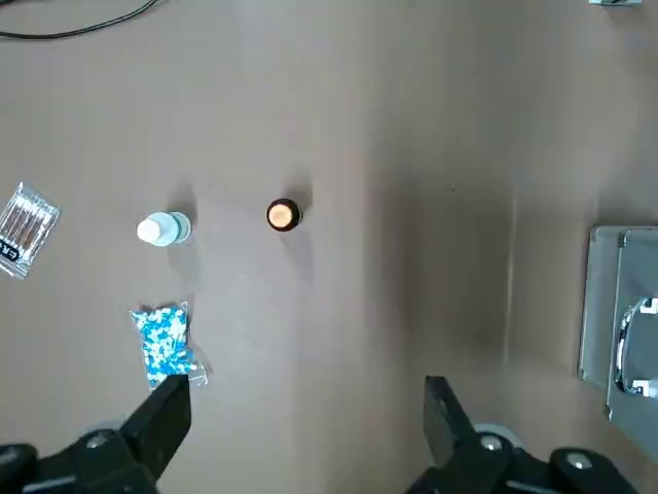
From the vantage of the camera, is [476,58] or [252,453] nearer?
[476,58]

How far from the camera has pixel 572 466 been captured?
8.7cm

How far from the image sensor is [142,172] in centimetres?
59.9

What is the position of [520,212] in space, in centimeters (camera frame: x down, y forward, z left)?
(-6.2, 61.1, -29.2)

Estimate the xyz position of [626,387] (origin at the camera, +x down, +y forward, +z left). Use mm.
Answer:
(146, 427, -319)

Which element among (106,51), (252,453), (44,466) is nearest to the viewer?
(44,466)

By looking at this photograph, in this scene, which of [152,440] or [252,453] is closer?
[152,440]

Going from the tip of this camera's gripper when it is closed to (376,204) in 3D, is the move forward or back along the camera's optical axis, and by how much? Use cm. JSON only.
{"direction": "forward", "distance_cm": 45.2}

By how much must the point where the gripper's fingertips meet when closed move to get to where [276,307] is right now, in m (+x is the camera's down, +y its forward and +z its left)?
(0.034, 0.466, 0.077)

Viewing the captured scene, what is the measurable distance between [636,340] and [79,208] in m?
0.753

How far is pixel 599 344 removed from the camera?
1.880 feet

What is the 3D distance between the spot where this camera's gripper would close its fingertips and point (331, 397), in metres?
0.515

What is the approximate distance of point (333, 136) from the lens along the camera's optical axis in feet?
1.959

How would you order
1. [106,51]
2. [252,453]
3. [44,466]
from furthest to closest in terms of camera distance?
[252,453] → [106,51] → [44,466]

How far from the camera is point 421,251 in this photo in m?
0.616

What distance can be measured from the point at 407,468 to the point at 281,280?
0.373 metres

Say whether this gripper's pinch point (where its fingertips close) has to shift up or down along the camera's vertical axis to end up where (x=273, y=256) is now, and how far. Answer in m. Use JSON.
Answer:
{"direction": "up", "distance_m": 0.044}

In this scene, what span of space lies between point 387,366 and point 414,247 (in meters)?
0.194

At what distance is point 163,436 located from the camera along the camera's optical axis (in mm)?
119

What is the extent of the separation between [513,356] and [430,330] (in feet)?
0.465

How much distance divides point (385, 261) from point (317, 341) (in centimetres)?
16.3

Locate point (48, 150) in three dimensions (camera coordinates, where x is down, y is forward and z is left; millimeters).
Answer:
(-153, 594, 424)

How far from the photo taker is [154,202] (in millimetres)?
604

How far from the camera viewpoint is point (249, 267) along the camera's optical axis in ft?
2.019

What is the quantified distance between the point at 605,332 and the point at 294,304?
450 millimetres

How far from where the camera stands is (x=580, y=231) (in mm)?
614

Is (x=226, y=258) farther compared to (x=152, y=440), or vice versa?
(x=226, y=258)
